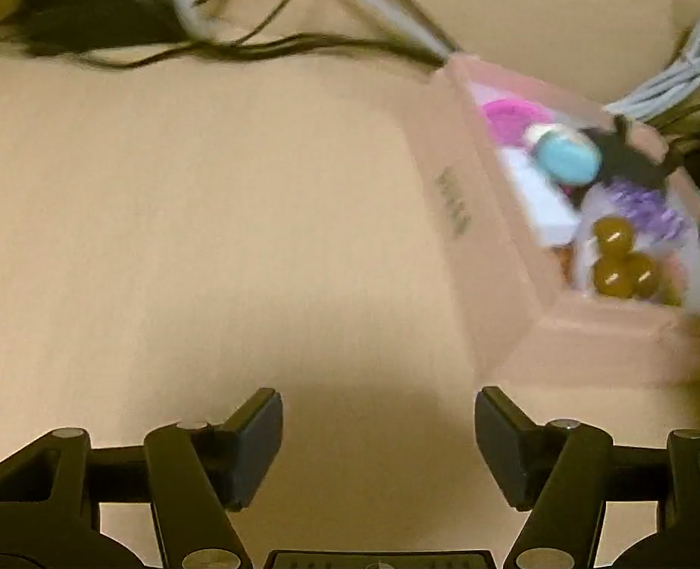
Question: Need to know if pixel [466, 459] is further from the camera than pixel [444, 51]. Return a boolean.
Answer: false

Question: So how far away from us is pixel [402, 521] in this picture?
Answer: about 199 mm

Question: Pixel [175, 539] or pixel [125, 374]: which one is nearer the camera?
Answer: pixel [175, 539]

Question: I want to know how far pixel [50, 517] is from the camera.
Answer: about 66 mm

